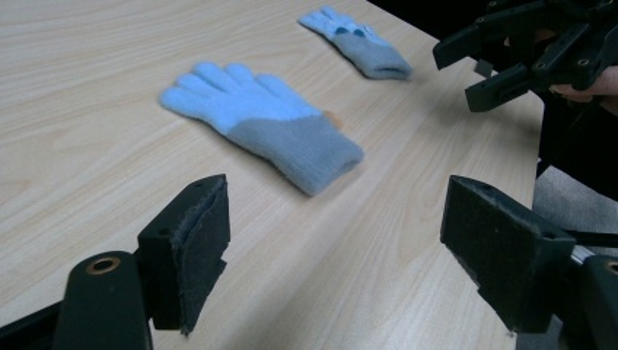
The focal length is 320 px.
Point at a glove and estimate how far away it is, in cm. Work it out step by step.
Location: (245, 104)
Edge pixels: (189, 73), (350, 170)
Apparent size = sqrt((350 - 189)^2 + (170 - 73)^2) = 188 px
Physical size ≈ 13.3 cm
Depth = focal length * physical size / apparent size = 320 * 13.3 / 188 = 22.6 cm
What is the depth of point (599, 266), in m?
0.061
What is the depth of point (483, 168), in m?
0.257
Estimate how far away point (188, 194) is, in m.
0.086
